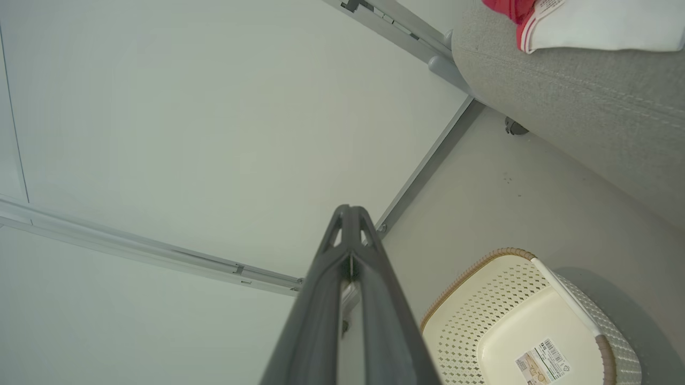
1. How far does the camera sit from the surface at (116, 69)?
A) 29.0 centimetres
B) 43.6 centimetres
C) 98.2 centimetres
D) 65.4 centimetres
D
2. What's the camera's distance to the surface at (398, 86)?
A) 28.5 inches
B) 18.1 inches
A
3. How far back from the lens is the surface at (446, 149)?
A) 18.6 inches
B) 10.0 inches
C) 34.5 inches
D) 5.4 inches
C
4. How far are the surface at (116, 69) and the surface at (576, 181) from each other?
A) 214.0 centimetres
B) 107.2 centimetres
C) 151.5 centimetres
B
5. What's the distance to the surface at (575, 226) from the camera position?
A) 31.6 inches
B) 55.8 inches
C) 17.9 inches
C
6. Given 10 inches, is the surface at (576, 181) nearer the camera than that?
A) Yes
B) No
B
